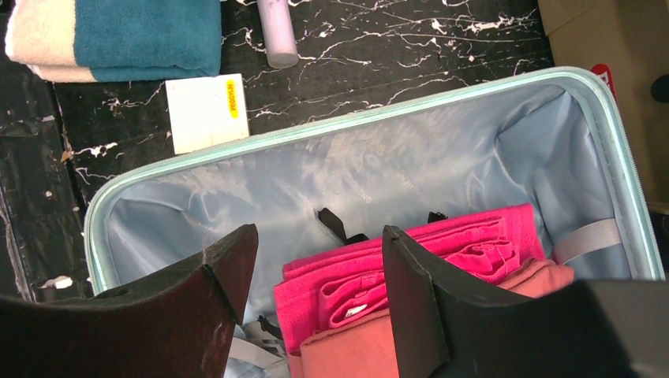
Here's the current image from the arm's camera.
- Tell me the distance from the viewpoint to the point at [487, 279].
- 27.9 cm
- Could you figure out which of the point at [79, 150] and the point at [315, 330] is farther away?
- The point at [79, 150]
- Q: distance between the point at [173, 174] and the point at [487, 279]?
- 26.0 cm
